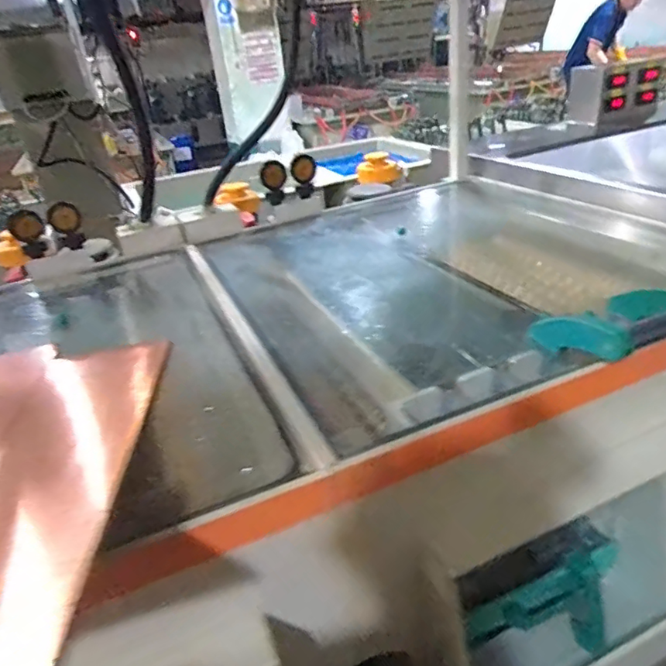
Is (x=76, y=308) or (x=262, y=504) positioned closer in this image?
(x=262, y=504)

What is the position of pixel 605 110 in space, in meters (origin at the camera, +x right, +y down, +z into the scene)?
(0.994, -0.811, 1.911)

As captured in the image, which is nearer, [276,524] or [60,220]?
[276,524]

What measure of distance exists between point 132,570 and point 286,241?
93.3 centimetres

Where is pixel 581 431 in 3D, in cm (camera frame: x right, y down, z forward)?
(36.4, 14.4, 76.7)

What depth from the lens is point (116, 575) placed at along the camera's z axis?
1.678 ft

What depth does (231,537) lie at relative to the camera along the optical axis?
545mm

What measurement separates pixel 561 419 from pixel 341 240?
0.730 metres

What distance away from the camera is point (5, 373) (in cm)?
79.9

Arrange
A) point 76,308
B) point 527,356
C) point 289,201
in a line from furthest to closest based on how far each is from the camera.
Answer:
point 289,201, point 76,308, point 527,356

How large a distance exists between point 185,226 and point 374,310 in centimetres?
67.8

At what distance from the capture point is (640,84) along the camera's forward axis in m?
1.910

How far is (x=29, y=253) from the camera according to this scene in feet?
4.012

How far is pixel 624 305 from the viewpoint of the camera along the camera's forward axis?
0.757 metres

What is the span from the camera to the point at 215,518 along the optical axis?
20.88 inches

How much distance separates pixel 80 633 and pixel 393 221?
3.976 feet

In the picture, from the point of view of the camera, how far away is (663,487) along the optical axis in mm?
799

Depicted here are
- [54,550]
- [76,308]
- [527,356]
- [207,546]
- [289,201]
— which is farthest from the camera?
[289,201]

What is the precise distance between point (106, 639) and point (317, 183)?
2.478m

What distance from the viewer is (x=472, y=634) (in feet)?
2.771

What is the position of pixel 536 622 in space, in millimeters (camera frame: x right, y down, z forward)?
(321, 457, 830)

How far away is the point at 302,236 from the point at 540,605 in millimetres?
952

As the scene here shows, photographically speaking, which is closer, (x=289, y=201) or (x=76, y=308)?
(x=76, y=308)
